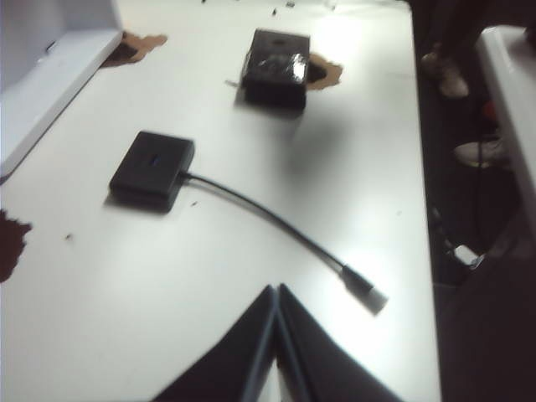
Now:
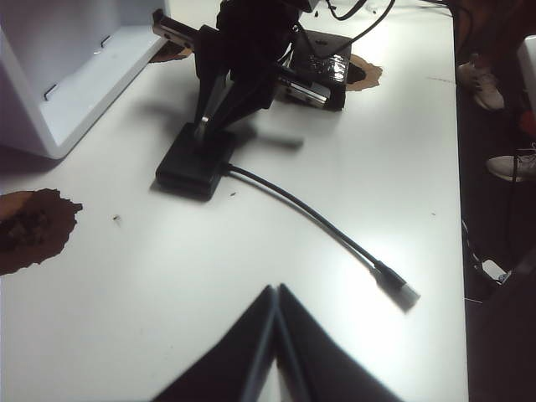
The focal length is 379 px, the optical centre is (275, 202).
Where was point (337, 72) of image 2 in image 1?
[296, 72]
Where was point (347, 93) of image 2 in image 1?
[308, 93]
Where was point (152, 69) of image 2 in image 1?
[103, 74]
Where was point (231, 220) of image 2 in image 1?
[193, 232]
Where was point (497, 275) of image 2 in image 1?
[470, 259]
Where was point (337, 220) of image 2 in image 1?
[303, 225]
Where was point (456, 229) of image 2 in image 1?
[422, 227]
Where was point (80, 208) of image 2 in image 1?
[29, 228]
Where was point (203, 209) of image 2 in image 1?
[163, 222]
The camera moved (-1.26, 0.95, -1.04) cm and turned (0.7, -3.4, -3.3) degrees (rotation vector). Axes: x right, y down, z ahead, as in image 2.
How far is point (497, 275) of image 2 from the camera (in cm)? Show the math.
Match in image 1: (470, 259)
Lens distortion: small
Without the rotation = (470, 259) rotated by (-0.7, 3.4, 3.3) degrees = (496, 278)
Disparity in y = 278 − 275 = 3 px, too small to triangulate
Depth by eye ≈ 107.6 cm
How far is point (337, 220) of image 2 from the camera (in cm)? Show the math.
Match in image 1: (303, 225)
Lens distortion: small
Without the rotation = (303, 225) rotated by (-0.7, 3.4, 3.3) degrees = (324, 232)
Disparity in x = 324 − 337 = -13 px
Pixels from centre = 324 − 275 = 49 px
Depth = (focal length × move right − pixels from centre × move ahead) ÷ disparity = (379 × (-1.26) − 49 × (-1.04)) ÷ (-13) = (-477.54 − (-50.96)) ÷ (-13) = -426.58 ÷ (-13) = 32.8 cm
